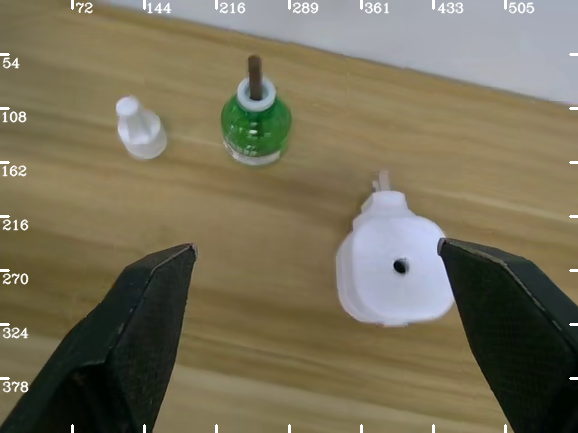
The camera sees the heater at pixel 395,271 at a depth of 17.1 cm.
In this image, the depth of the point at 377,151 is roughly 23.9 cm.
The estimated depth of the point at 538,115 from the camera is 25.8 cm.
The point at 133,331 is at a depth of 6.2 cm.
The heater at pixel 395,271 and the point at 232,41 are 19.7 cm apart.
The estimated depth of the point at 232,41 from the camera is 25.3 cm.
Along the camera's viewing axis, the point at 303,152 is 23.4 cm out.
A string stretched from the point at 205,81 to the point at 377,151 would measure 12.7 cm.
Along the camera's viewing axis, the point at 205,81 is 24.3 cm out.
